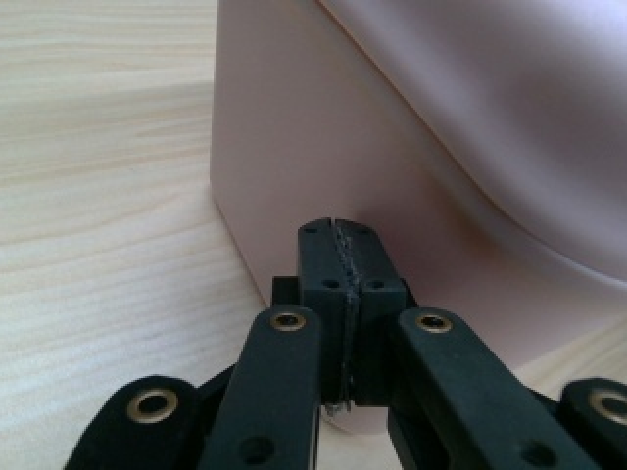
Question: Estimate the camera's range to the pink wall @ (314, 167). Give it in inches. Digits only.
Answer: 4.5

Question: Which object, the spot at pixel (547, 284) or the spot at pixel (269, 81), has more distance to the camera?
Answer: spot at pixel (269, 81)

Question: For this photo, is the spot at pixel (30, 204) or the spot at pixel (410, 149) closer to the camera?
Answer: spot at pixel (410, 149)

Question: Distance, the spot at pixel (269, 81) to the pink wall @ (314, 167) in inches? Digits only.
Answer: 1.2

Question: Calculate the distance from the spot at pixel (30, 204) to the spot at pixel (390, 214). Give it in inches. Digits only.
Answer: 6.9

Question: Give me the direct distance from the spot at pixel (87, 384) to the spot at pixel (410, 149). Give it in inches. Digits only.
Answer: 5.6

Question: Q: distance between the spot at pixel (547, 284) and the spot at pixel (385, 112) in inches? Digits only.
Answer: 1.7

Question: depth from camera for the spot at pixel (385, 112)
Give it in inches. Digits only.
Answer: 3.3

